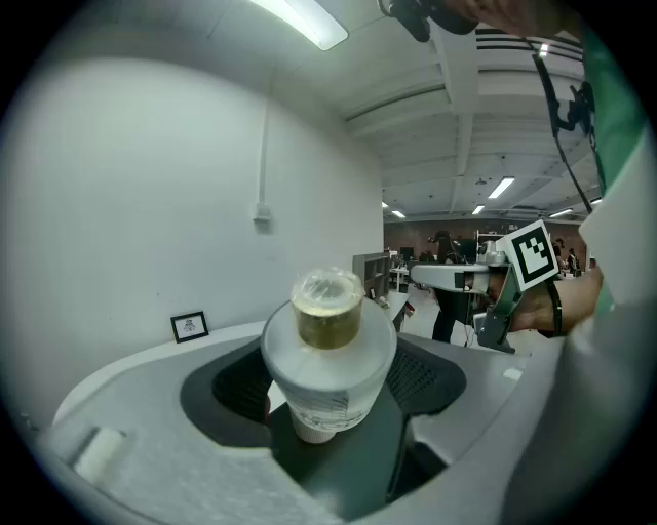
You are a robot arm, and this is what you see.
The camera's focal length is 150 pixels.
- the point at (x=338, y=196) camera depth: 5ft
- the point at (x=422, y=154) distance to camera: 7ft
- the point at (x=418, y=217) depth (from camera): 17ft
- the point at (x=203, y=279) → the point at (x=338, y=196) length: 4ft
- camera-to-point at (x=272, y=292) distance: 3ft
